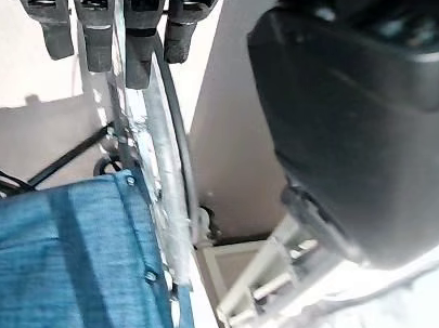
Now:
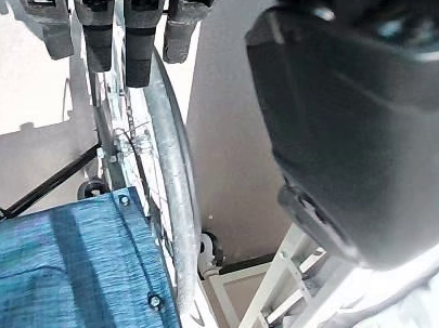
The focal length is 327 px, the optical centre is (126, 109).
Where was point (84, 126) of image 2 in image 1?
[97, 100]
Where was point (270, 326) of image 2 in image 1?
[255, 301]
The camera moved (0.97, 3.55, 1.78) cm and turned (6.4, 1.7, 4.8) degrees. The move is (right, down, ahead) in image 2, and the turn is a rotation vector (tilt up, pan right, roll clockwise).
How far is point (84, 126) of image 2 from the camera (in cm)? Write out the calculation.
Match in image 1: (97, 100)
Lens distortion: small
Corrected for the turn = (97, 100) rotated by (-6.4, -1.7, -4.8) degrees = (88, 139)
Disparity in y = 139 - 126 = 13 px
Pixels from centre = 139 - 109 = 30 px
Depth = (focal length * move down - pixels from centre * move ahead) / disparity = (327 * 3.55 - 30 * 1.78) / 13 = (1160.85 - 53.4) / 13 = 1107.45 / 13 = 85.2 cm
